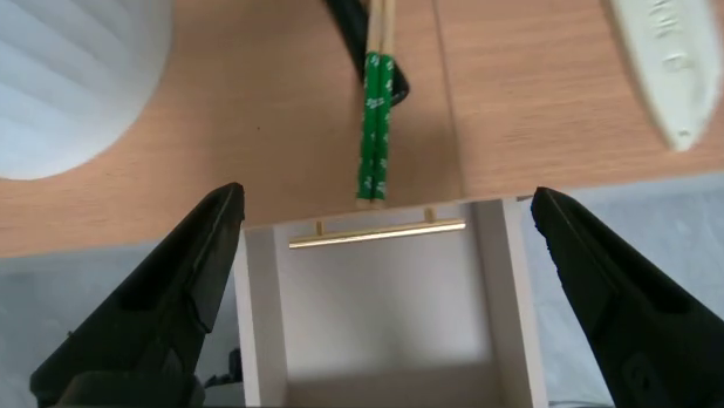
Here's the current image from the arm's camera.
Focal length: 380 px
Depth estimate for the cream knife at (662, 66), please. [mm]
196
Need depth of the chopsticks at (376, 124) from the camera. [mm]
196
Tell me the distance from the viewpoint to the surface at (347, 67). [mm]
212
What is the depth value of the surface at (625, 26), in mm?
198
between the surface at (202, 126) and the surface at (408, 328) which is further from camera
surface at (408, 328)
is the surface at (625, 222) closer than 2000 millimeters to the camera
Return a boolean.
True
